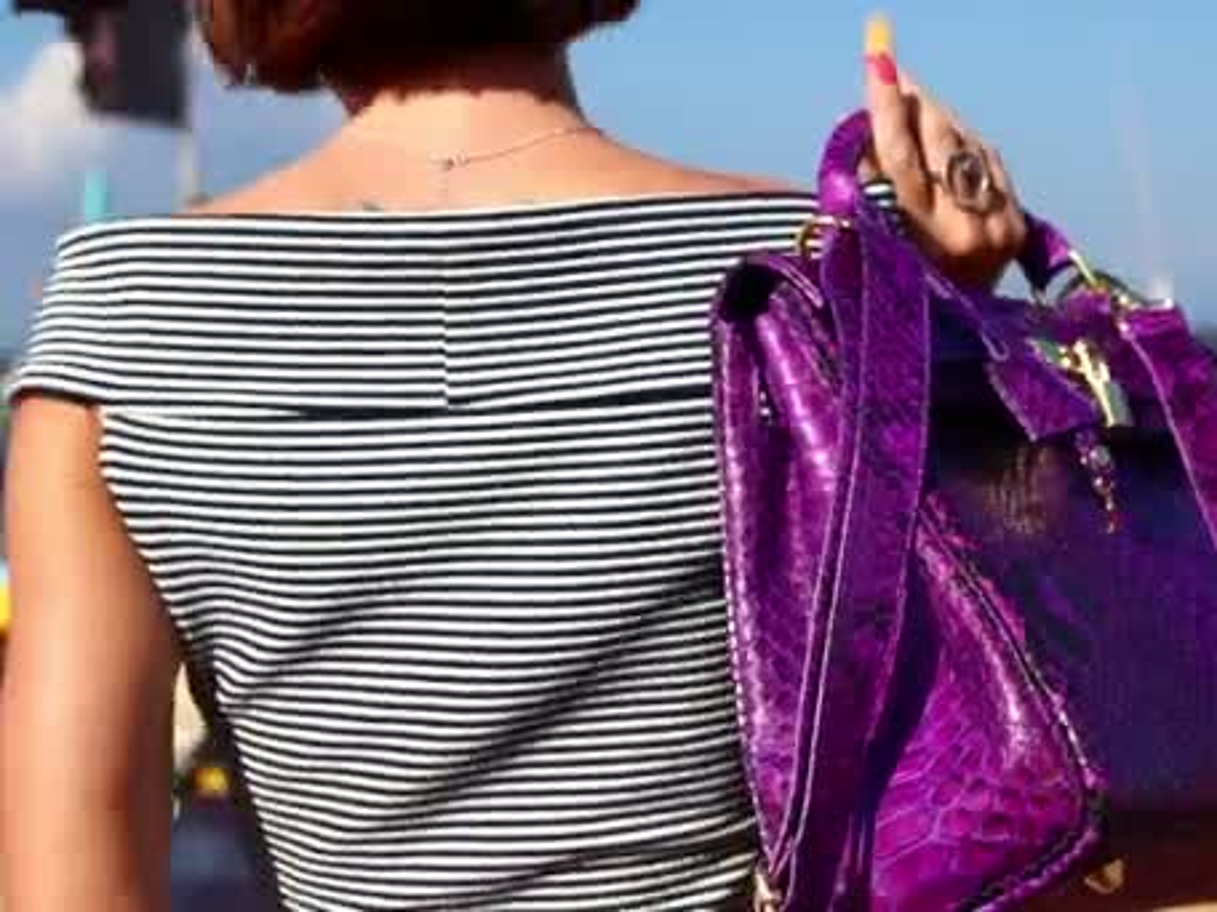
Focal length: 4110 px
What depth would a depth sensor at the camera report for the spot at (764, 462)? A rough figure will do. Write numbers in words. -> Two hundred two centimetres
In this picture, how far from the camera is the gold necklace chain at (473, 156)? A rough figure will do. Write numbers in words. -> Two hundred twelve centimetres
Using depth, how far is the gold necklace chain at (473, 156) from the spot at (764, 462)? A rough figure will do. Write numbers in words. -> Twenty-four centimetres
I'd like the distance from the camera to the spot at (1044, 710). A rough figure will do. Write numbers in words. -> One hundred ninety-six centimetres
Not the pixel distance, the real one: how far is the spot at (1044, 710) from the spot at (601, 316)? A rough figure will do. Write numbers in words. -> Thirty-one centimetres
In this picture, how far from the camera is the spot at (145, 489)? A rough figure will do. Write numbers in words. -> Two hundred six centimetres
